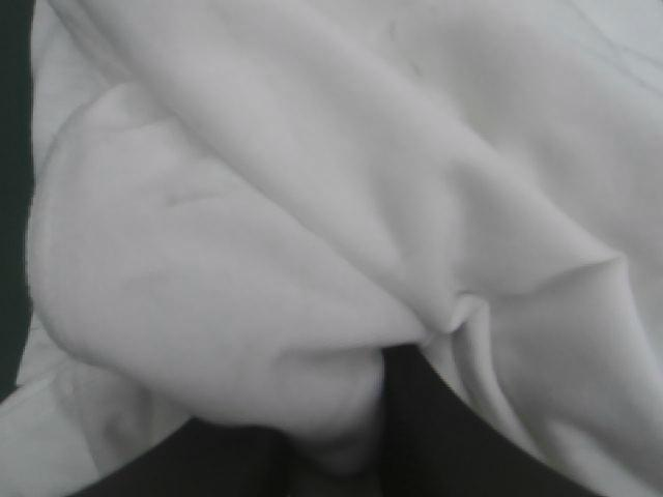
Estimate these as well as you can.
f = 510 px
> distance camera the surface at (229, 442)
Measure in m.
0.072 meters.
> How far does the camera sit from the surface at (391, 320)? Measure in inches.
3.6 inches.
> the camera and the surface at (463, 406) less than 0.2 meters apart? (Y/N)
Y.
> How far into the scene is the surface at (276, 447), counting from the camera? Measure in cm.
7.8 centimeters.
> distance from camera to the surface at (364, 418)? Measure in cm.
9.3 centimeters.
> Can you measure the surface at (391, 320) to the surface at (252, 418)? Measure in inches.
1.2 inches.
